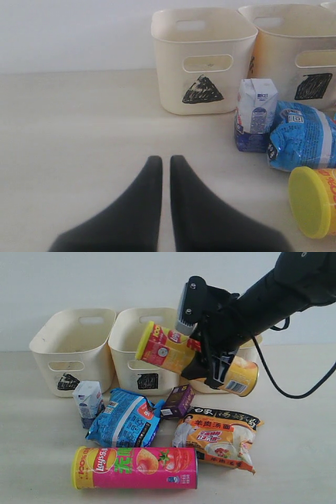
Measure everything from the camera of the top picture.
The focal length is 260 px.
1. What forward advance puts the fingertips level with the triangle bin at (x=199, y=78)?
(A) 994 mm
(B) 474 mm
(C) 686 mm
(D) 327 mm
D
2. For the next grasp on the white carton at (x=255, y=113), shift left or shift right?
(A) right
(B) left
A
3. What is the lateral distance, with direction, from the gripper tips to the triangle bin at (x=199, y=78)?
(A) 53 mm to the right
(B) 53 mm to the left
A
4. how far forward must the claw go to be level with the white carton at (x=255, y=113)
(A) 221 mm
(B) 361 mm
A
